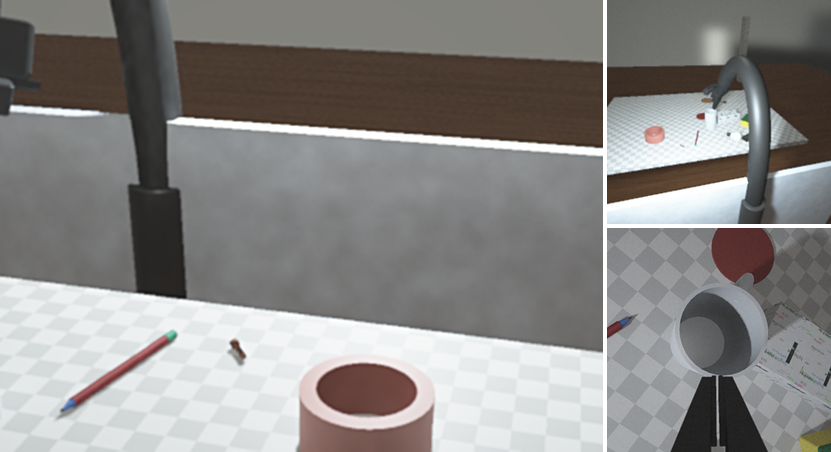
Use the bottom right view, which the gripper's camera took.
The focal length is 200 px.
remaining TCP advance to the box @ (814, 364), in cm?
I'd say 11.3 centimeters.
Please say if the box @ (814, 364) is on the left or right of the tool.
Right, that's it.
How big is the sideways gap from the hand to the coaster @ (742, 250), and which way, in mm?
Best guess: 36 millimeters right.
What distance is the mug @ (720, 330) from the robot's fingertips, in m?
About 0.154 meters straight-line.
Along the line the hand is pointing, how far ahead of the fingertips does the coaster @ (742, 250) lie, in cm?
Still 20.6 centimeters.
